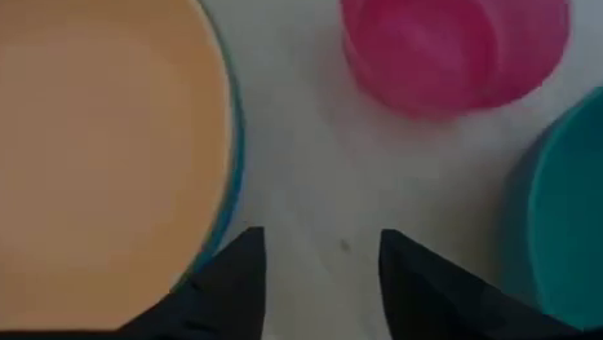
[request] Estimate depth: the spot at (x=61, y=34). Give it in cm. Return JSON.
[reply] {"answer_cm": 18.8}
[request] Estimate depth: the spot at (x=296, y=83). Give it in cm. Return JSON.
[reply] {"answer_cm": 25.0}
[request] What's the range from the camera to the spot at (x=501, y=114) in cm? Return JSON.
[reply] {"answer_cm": 25.8}
